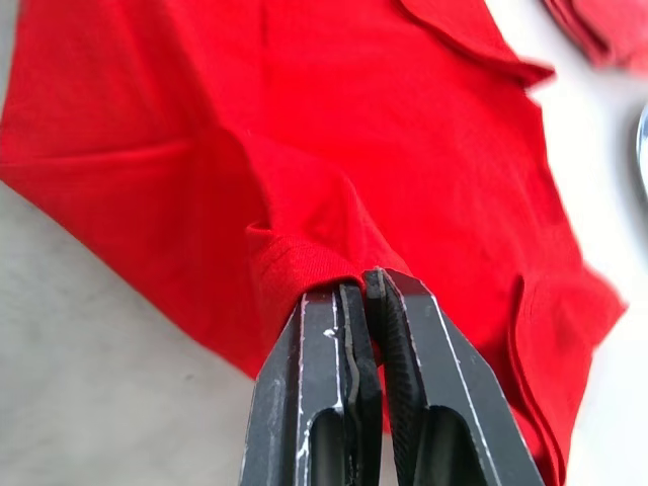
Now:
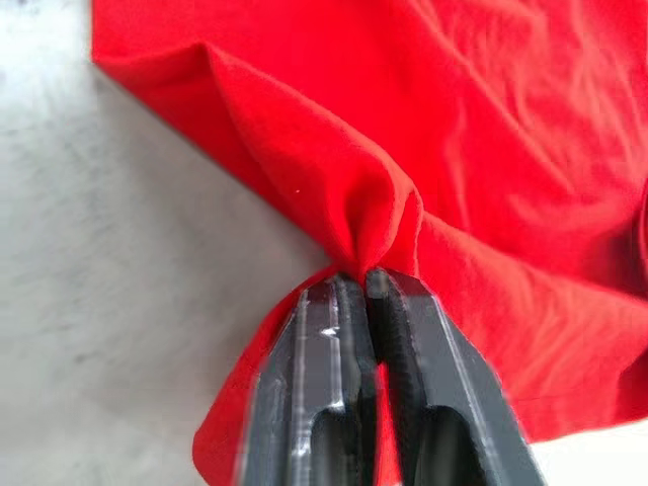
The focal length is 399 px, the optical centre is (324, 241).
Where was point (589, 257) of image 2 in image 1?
hidden
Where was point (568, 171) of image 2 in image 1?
hidden
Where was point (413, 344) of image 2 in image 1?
on the gripper
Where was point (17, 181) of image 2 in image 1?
out of view
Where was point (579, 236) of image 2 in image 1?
hidden
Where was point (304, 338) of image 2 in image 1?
on the gripper
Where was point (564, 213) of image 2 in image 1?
hidden
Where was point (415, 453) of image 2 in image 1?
on the gripper
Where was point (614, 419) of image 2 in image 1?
out of view
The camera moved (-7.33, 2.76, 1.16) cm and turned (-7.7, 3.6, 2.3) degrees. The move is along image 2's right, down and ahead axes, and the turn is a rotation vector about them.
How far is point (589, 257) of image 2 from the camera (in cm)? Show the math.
Same point in image 1: hidden, so can't triangulate
Estimated depth ≈ 16.0 cm
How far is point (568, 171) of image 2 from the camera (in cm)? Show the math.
Same point in image 1: hidden, so can't triangulate
Estimated depth ≈ 16.0 cm
